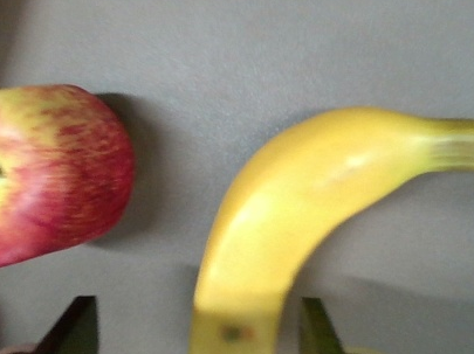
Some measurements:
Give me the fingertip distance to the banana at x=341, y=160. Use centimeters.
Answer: ~8.0 cm
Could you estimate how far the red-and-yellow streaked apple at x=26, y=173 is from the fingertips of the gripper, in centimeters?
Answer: ~8.2 cm
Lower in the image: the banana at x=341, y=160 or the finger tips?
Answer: the finger tips
